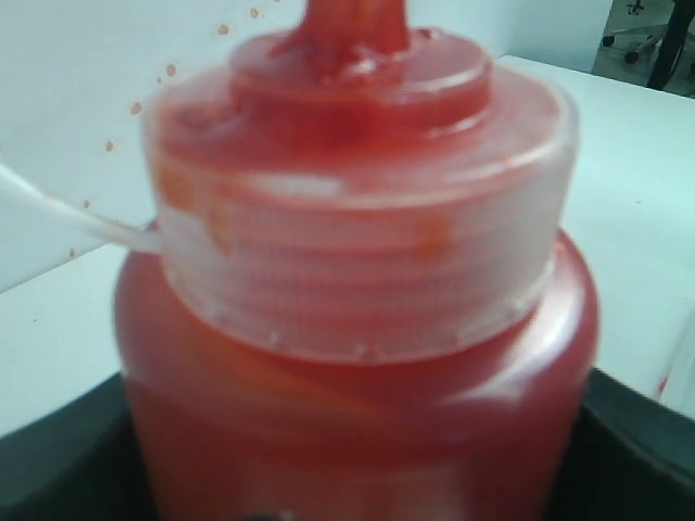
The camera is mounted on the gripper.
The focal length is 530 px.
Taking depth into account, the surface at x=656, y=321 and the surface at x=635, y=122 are 0.31 m apart.
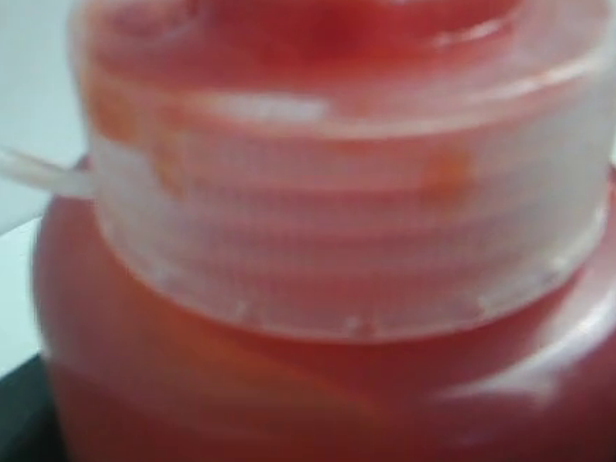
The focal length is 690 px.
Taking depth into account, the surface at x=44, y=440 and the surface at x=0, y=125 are 0.22 m apart.
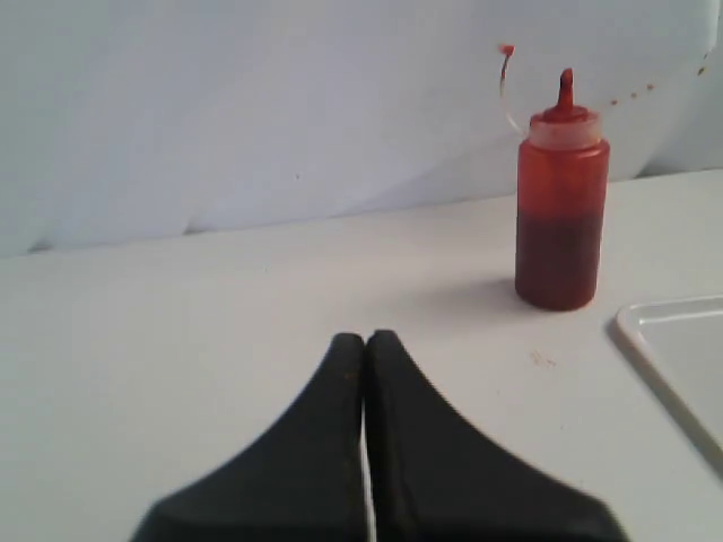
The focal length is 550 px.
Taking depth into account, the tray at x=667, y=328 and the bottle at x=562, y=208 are 0.13 m apart.
